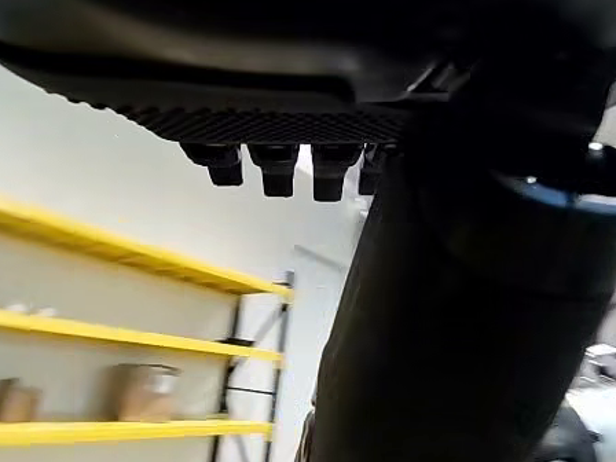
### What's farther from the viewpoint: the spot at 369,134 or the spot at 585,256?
the spot at 369,134

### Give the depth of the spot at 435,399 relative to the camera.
approx. 7.7 cm

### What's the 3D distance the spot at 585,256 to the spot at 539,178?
approx. 1.3 cm

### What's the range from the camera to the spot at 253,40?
approx. 6.0 cm

